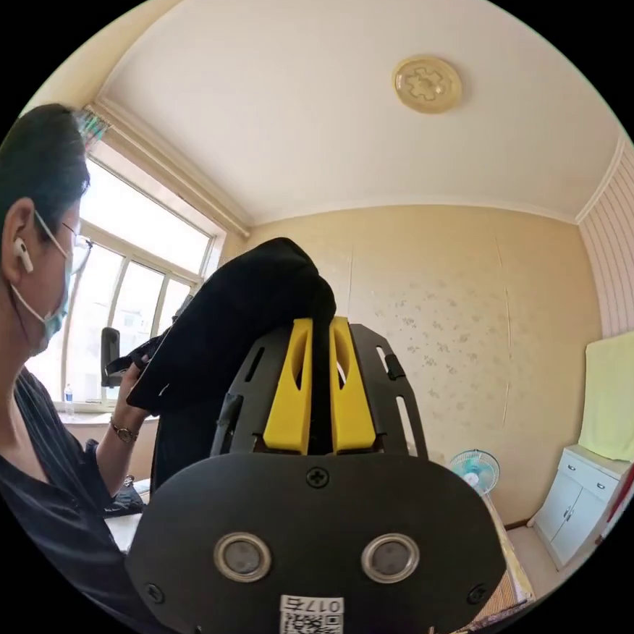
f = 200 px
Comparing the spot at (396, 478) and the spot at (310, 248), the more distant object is the spot at (310, 248).
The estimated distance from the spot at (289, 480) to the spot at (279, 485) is 0.3 centimeters.
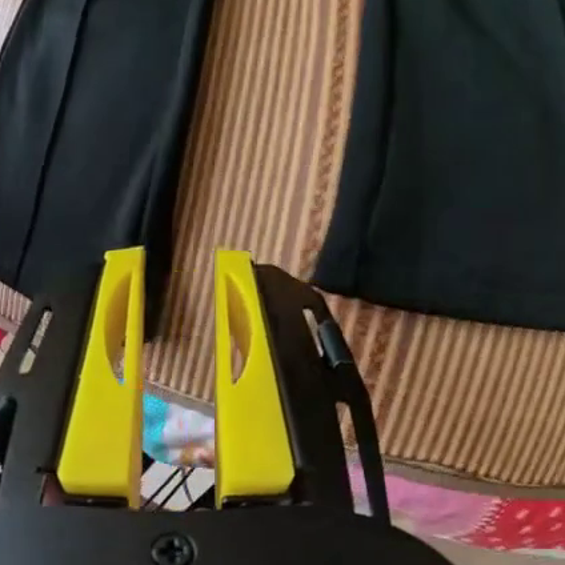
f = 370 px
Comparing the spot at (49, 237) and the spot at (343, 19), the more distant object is the spot at (49, 237).
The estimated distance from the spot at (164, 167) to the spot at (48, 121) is 12.8 centimeters.
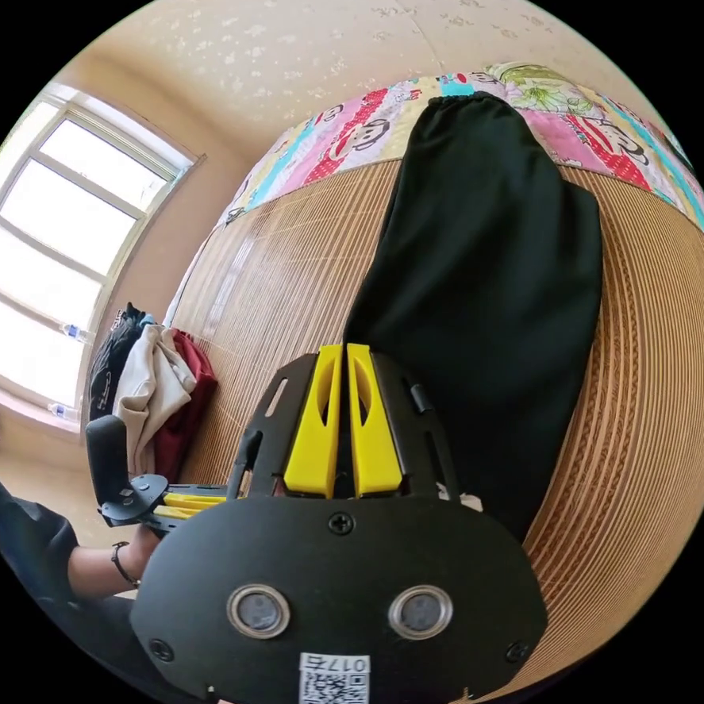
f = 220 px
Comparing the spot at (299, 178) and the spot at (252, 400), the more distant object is the spot at (299, 178).
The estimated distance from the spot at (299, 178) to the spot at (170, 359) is 56.1 centimeters.
